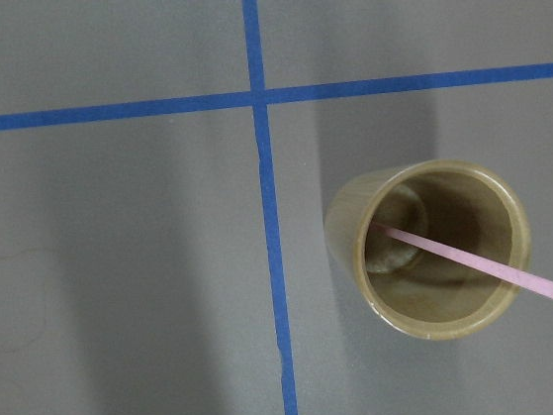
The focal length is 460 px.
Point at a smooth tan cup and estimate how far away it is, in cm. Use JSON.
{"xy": [450, 202], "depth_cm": 27.2}
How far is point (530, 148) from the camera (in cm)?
32.6
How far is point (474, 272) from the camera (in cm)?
24.2
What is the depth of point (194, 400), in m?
0.341
